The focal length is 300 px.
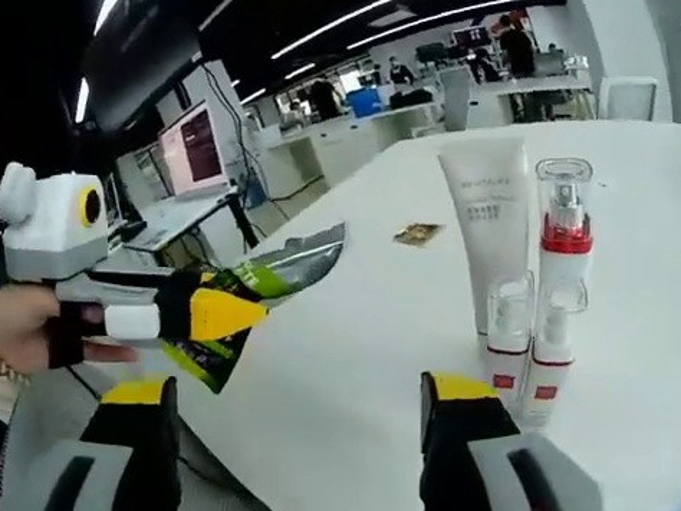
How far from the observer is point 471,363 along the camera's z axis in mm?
249

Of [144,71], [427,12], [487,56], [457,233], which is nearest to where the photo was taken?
[457,233]

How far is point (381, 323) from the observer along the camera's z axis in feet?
1.12

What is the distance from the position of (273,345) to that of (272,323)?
48mm

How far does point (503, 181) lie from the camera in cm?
16.8

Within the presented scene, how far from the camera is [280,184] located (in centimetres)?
382.7

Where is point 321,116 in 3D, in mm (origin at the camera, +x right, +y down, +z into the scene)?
(-254, -2134, 4344)

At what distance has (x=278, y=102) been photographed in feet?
16.19

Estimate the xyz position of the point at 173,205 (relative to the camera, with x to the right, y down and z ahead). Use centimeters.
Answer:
(-52.7, -15.7, 85.1)

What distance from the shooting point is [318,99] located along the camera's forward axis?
4.28m

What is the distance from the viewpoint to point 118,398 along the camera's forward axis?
0.07m

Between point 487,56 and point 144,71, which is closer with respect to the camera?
point 144,71

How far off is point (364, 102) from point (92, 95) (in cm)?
247.2

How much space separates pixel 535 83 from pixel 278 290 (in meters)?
2.89

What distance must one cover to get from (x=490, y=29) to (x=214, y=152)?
5.20 metres

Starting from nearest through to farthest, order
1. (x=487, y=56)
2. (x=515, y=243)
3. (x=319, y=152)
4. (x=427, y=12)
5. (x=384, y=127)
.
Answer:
(x=515, y=243)
(x=384, y=127)
(x=319, y=152)
(x=487, y=56)
(x=427, y=12)

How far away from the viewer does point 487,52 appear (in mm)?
3608

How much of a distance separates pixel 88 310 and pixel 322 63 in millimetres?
5867

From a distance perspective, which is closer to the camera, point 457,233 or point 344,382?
point 344,382

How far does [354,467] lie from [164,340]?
0.568 feet

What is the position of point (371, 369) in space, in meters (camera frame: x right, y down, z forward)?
(0.033, 0.113, 0.288)

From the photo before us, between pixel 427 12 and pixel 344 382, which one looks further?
pixel 427 12

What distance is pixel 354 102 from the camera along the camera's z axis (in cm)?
273.2
